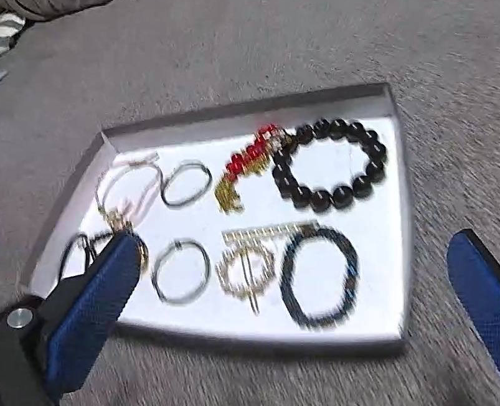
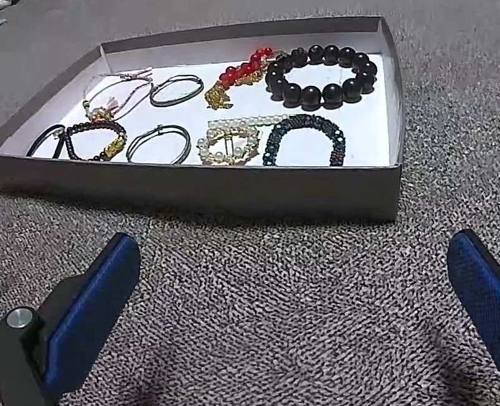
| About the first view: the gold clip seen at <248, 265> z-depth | 25.8 cm |
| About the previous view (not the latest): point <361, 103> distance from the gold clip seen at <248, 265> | 14.9 cm |
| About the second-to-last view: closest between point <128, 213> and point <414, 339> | point <414, 339> |
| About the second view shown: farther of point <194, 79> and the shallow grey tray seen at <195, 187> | point <194, 79> |
